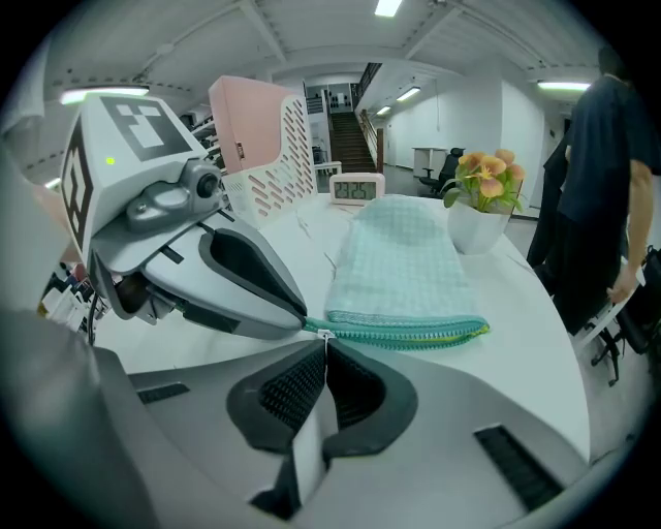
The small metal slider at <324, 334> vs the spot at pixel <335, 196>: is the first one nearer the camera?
Yes.
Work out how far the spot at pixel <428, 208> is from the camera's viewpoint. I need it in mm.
176 mm.
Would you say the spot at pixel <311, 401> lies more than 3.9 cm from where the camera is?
Yes.
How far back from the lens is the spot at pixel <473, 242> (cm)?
16.4 cm.
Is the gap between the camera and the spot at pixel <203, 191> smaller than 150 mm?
Yes.
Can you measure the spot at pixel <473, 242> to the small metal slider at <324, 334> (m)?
0.220 m.
